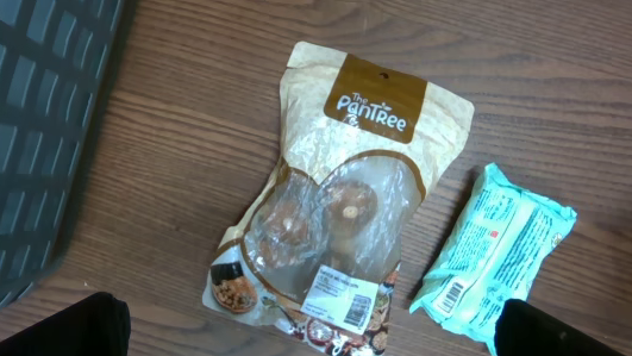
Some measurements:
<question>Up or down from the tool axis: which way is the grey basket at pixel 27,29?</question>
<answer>up</answer>
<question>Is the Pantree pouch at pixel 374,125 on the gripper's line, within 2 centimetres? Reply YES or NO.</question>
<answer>NO</answer>
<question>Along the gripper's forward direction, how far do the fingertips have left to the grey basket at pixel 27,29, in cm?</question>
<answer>13.6 centimetres</answer>
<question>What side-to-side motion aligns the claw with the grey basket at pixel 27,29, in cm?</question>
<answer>14.2 centimetres left</answer>
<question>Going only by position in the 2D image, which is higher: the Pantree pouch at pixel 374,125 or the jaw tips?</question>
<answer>the Pantree pouch at pixel 374,125</answer>
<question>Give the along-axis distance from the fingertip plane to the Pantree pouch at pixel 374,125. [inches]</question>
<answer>8.0 inches</answer>
